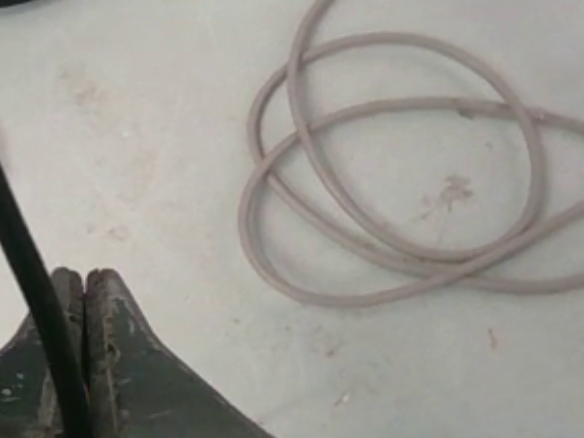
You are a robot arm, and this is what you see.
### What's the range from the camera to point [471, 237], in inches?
Point [471, 237] lies at roughly 13.1 inches from the camera.

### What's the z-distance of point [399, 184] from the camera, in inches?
Along the camera's viewing axis, point [399, 184] is 13.3 inches out.

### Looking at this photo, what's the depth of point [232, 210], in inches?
Along the camera's viewing axis, point [232, 210] is 12.7 inches out.

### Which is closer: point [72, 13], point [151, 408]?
Looking at point [72, 13] and point [151, 408], what sits nearer the lens is point [151, 408].

